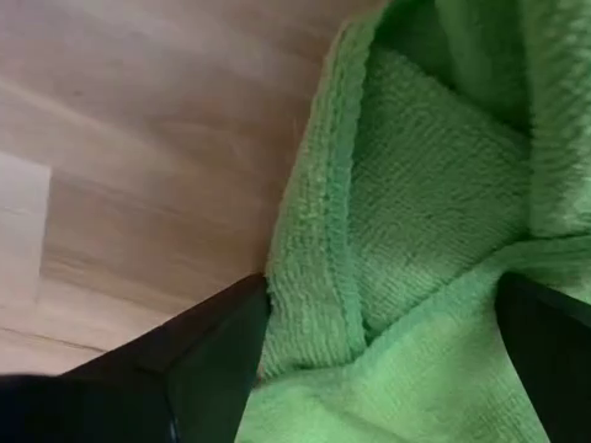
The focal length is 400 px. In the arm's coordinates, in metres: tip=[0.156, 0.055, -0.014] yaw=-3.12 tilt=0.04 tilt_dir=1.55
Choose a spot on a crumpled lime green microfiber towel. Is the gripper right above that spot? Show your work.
Crumpled lime green microfiber towel: at (440, 222)
Spot straight below the gripper: (387, 290)
Error right in the image ≈ 0.011 m
Error up in the image ≈ 0.022 m
Image right, in the arm's axes = (cos(yaw), sin(yaw)) = (cos(-3.12), sin(-3.12)) = (-1.000, -0.022)
Image up, in the arm's axes = (-sin(yaw), cos(yaw)) = (0.022, -1.000)
Move = error right · image right + error up · image up = 0.011 · (-1.000, -0.022) + 0.022 · (0.022, -1.000) = (-0.011, -0.022) m
New position = tip + move = (0.156, 0.055) + (-0.011, -0.022) = (0.145, 0.033) m
Length of the move = √((-0.011)² + (-0.022)²) = 0.025 m
Lined up (within 0.02 m)? 0.025 ≥ 0.02, so no
